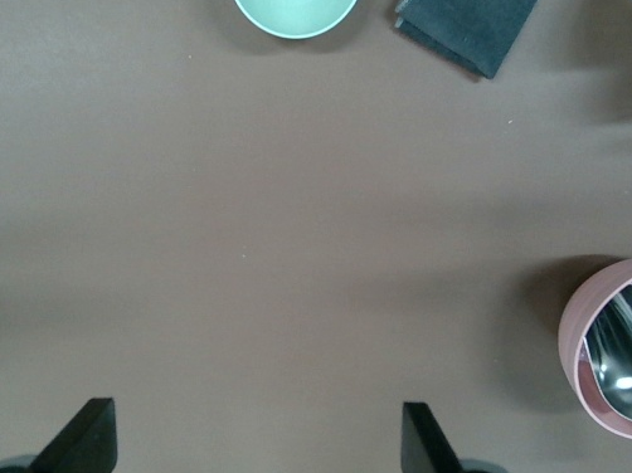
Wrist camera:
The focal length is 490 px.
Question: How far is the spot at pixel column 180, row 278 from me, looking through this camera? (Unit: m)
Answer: Roughly 0.530 meters

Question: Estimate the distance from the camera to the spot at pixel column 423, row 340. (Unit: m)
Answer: Roughly 0.566 meters

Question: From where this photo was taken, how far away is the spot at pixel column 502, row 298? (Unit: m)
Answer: Roughly 0.559 meters

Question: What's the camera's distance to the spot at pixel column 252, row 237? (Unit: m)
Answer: Roughly 0.524 meters

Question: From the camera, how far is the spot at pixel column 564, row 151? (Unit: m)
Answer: Roughly 0.522 meters

